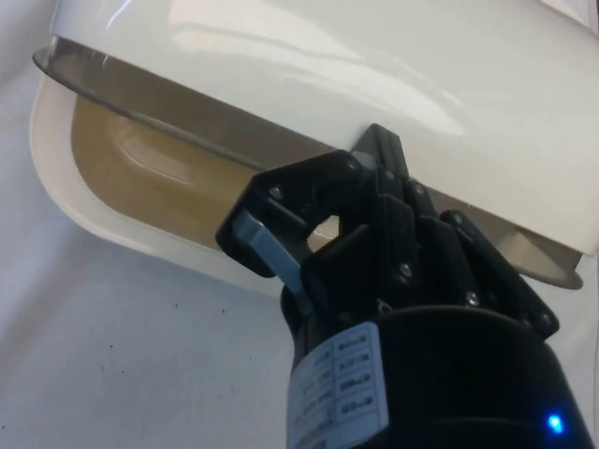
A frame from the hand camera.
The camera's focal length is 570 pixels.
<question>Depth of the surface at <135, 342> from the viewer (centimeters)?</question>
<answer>Its depth is about 54.8 centimeters.</answer>
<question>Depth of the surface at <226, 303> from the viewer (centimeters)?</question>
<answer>Its depth is about 54.8 centimeters.</answer>
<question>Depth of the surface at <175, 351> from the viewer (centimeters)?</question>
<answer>Its depth is about 55.6 centimeters.</answer>
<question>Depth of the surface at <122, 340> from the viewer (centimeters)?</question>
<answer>Its depth is about 54.6 centimeters.</answer>
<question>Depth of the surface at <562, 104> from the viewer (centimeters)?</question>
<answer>Its depth is about 26.8 centimeters.</answer>
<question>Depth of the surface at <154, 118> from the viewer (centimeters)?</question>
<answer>Its depth is about 24.0 centimeters.</answer>
